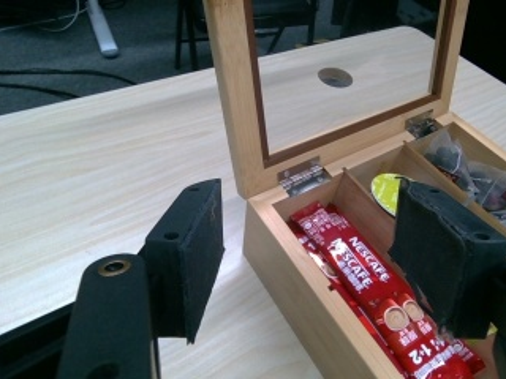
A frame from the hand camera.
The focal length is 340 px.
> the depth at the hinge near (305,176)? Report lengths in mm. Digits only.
253
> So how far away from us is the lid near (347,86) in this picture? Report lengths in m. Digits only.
0.260
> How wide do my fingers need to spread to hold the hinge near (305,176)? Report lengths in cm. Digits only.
2.0
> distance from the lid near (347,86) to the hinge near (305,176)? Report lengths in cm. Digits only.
7.6
